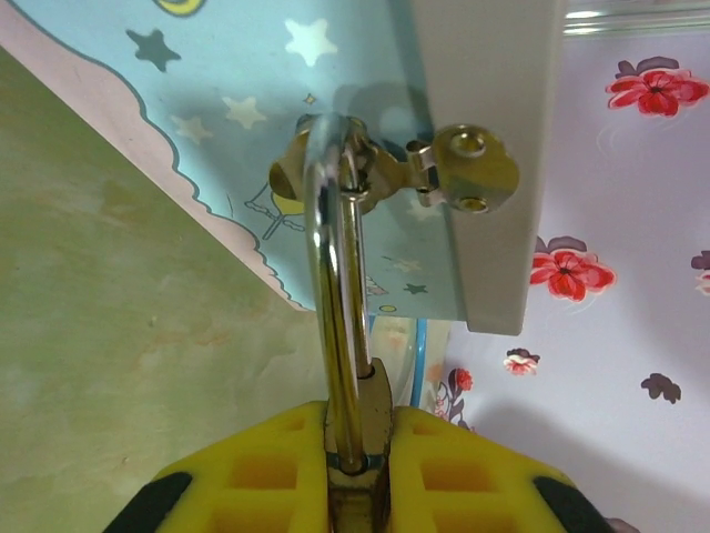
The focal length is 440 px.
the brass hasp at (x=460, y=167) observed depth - 6.4 cm
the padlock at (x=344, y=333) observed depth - 6.1 cm
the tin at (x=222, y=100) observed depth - 6.4 cm
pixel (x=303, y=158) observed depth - 6.5 cm
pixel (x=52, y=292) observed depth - 8.7 cm
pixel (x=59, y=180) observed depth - 8.5 cm
